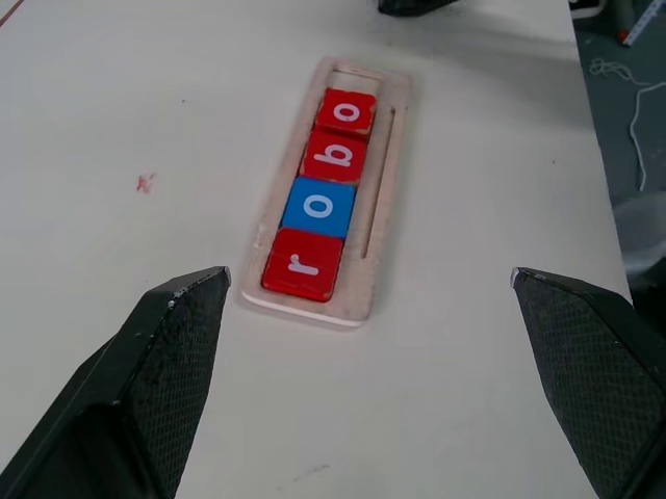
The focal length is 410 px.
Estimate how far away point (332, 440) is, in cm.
16.3
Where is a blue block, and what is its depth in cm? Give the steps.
Pixel: (319, 205)
Opposite edges: (288, 200), (349, 213)
Size in the image = sqrt((349 - 288)^2 + (213 - 200)^2) = 62 px
Actual size: about 3.1 cm
Depth = focal length * actual size / size in the image = 410 * 3.1 / 62 = 20.5 cm
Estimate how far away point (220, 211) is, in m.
0.207
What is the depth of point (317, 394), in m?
0.171
